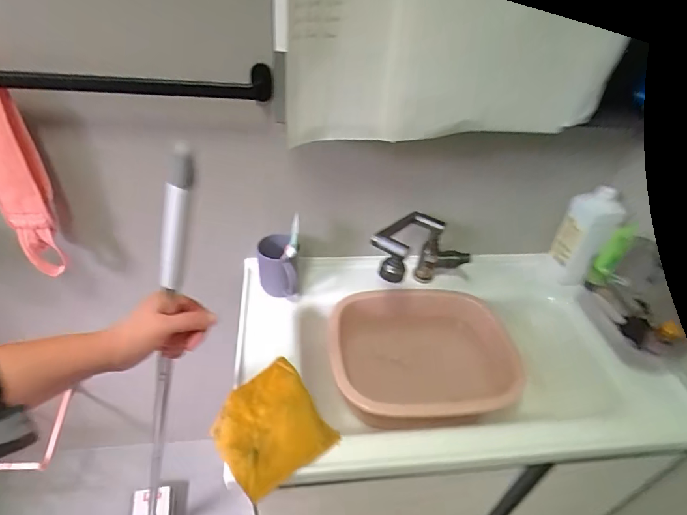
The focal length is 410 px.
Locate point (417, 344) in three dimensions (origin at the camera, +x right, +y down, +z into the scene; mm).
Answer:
(154, 182, 847)

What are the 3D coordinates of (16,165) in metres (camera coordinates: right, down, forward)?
(-0.530, -0.149, 0.657)

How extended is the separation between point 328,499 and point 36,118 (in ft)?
2.703

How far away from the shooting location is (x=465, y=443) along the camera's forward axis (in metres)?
0.627

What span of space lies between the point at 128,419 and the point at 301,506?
75.0 cm

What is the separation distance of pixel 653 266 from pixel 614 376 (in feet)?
0.755

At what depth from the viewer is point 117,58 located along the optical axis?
1.759 feet

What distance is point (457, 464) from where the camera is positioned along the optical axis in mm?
620

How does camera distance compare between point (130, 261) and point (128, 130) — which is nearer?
point (128, 130)

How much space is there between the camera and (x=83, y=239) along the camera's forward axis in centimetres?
88.0

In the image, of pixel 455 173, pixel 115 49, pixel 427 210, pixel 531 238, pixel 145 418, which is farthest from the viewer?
pixel 145 418

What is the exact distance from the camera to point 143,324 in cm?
44.2

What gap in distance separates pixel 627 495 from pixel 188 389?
3.617 feet

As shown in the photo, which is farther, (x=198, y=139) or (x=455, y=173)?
(x=455, y=173)

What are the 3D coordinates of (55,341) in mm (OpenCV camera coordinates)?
(-296, 87, 417)

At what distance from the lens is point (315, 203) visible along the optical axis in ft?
2.721

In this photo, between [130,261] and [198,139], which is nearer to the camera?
[198,139]

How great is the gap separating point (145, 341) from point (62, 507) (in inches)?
44.99

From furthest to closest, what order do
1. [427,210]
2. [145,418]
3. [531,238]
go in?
1. [145,418]
2. [531,238]
3. [427,210]

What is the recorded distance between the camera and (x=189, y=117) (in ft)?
2.128

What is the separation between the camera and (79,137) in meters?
0.691

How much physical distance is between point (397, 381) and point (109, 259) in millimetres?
690

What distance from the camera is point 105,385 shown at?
1.143 m
